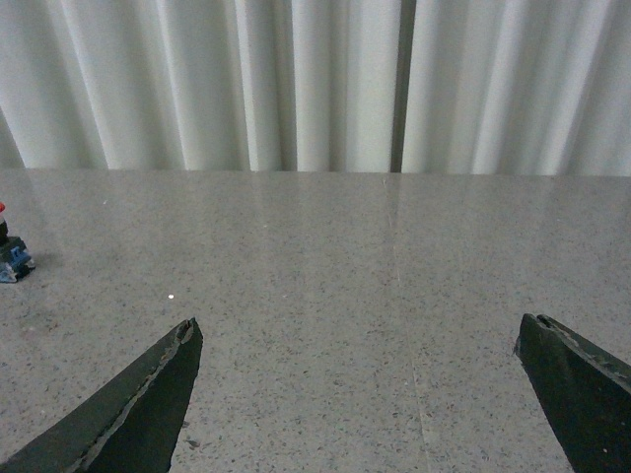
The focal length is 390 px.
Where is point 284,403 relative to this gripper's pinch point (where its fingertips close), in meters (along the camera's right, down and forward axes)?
(-0.029, 0.089, 0.167)

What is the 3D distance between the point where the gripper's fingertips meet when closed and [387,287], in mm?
289

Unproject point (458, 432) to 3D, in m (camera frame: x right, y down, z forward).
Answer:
(0.091, 0.122, 0.248)

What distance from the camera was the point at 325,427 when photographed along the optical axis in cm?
25.2

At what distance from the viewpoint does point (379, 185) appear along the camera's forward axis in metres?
0.600

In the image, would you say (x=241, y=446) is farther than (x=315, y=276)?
No

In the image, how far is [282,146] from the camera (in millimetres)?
687

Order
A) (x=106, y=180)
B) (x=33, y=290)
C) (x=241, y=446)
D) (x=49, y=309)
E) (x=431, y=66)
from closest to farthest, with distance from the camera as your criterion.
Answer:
(x=241, y=446), (x=49, y=309), (x=33, y=290), (x=431, y=66), (x=106, y=180)

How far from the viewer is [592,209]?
1.745 ft

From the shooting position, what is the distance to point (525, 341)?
9.8cm

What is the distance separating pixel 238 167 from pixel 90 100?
0.848ft

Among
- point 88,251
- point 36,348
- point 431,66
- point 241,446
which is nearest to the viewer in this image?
point 241,446

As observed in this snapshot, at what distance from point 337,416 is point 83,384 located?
7.24 inches

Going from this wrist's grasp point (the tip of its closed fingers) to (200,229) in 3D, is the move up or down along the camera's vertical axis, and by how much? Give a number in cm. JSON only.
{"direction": "up", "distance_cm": 3.7}

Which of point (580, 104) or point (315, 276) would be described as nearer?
point (315, 276)

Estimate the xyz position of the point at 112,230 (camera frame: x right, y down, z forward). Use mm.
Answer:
(-252, -14, 484)

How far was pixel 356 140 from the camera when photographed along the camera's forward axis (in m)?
0.660

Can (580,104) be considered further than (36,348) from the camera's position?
Yes

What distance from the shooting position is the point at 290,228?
48.7 centimetres

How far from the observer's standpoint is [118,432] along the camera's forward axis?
0.065m

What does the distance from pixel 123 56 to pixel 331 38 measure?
0.329 m

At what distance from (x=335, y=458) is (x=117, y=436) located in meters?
0.200

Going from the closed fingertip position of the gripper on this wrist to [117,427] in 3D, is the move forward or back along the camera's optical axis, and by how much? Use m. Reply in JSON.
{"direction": "back", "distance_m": 0.035}

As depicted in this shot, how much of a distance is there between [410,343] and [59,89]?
696mm

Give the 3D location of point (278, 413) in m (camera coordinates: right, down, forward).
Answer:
(-0.025, 0.115, 0.261)

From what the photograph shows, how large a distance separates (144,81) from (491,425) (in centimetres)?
67.8

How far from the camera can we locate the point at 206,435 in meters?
0.247
